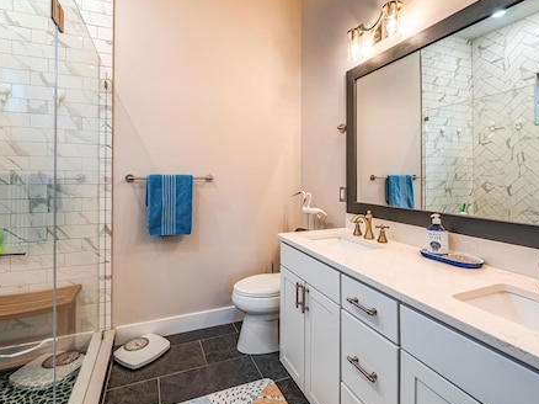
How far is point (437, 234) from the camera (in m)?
1.234
